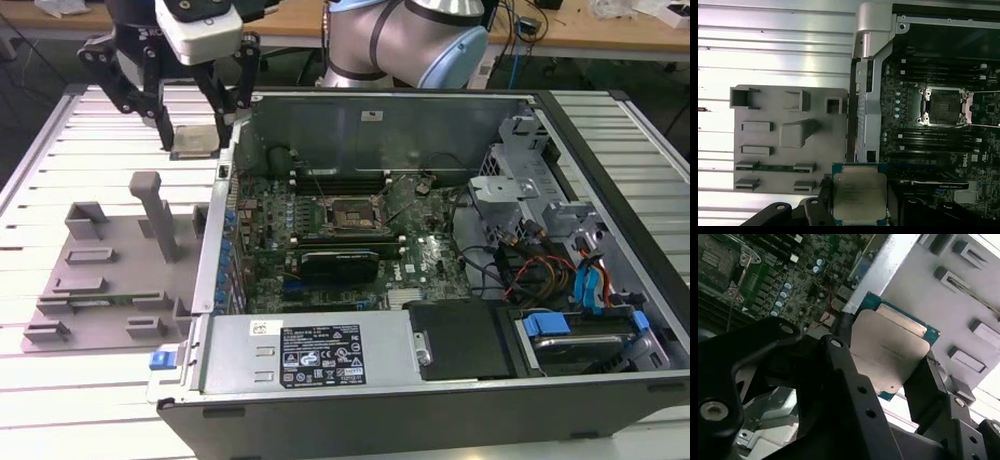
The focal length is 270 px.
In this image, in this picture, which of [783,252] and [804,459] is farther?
[783,252]

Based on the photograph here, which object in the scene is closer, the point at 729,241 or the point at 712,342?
the point at 712,342

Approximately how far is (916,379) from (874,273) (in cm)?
8.0

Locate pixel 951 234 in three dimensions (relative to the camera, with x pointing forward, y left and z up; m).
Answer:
(0.286, -0.110, 0.120)

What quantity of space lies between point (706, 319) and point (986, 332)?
374 mm

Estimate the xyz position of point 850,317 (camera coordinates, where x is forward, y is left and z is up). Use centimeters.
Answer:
(14.4, -0.1, 1.6)

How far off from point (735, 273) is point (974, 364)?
0.339m

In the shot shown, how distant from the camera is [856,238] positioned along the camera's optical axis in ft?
1.039

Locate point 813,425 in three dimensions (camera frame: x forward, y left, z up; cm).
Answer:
(9.3, 1.2, -2.7)

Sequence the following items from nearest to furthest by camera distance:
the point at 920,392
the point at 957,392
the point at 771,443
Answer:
the point at 920,392, the point at 771,443, the point at 957,392

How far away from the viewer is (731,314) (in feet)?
1.178

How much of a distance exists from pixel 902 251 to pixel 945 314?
20.6cm

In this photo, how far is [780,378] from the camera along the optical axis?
0.104 metres

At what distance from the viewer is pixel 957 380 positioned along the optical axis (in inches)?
15.53

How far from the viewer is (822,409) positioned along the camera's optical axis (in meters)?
0.091

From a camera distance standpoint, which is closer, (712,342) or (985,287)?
(712,342)

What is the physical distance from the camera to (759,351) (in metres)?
0.088

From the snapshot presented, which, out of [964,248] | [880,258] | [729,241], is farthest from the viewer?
[729,241]

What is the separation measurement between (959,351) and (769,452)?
10.71 inches

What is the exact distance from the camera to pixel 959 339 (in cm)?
37.0

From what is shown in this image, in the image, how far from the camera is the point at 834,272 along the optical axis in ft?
1.095

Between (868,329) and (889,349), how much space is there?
16mm

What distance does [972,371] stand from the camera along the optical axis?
0.385 meters
